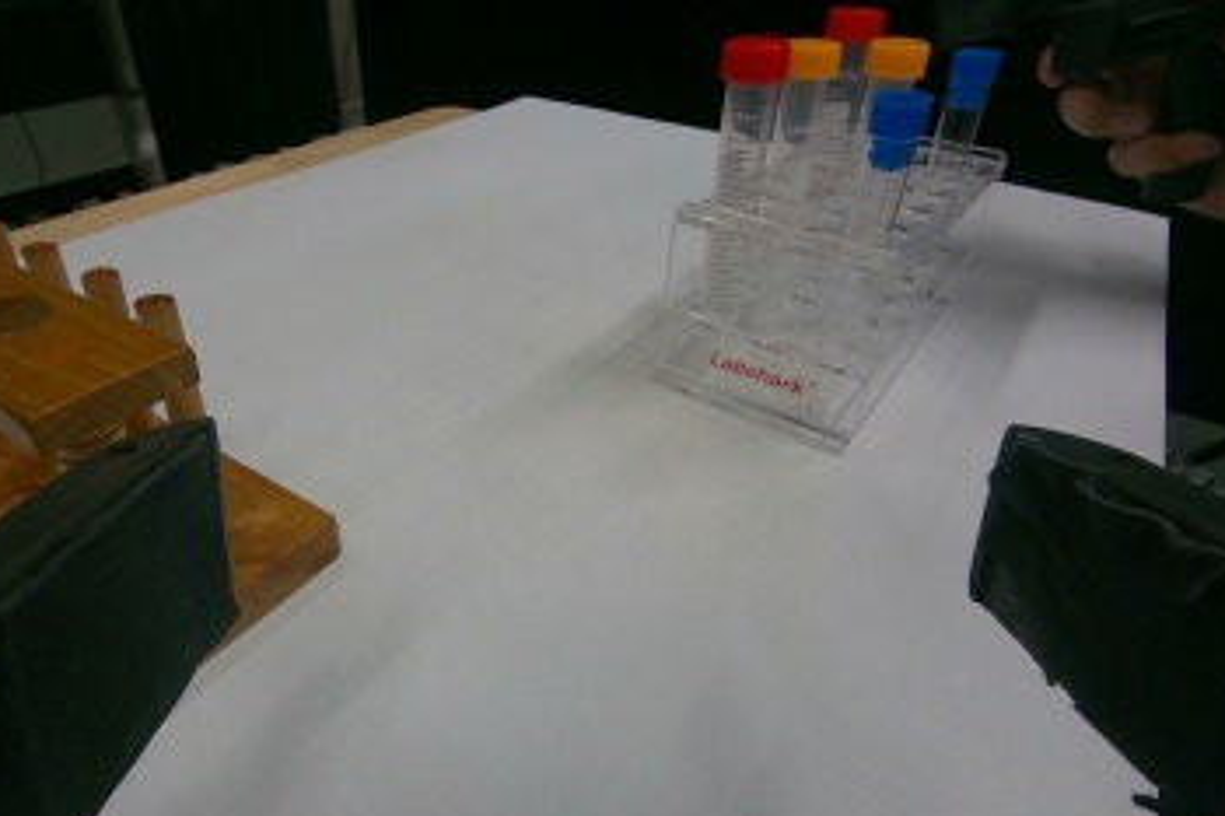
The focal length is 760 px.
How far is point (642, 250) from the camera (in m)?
0.422
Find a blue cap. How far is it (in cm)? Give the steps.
Position in the image: (901, 106)
Endpoints: (901, 92), (901, 166)
Size in the image = 166 − 92 = 74 px
Real size ≈ 2.1 cm
Distance = focal length × real size / size in the image = 760 × 2.1 / 74 = 21.6 cm
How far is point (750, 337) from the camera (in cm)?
27.9
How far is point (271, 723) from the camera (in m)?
0.182
